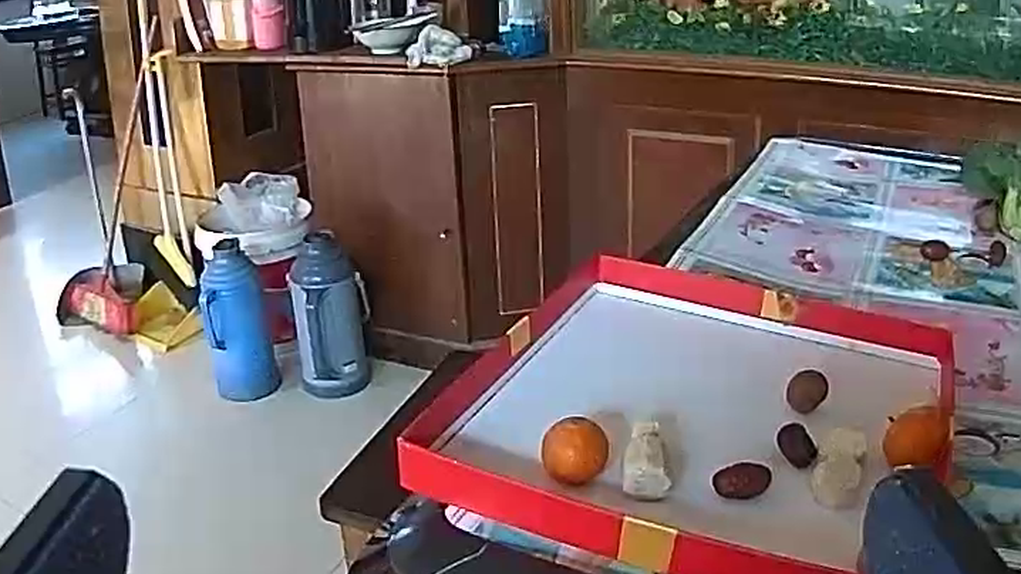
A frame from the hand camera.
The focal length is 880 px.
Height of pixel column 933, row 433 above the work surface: 0.027 metres
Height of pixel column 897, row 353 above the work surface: 0.000 metres
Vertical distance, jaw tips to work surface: 0.197 metres
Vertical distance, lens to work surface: 0.277 metres
